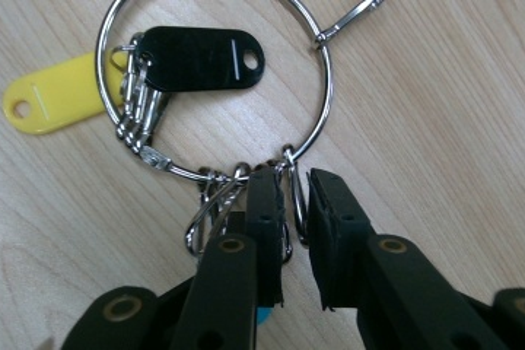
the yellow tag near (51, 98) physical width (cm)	2.1
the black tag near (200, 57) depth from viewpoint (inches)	4.5
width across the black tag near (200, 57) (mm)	22
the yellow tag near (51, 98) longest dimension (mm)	32
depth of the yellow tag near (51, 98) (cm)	11.2
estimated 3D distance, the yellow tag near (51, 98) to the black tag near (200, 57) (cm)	5.5
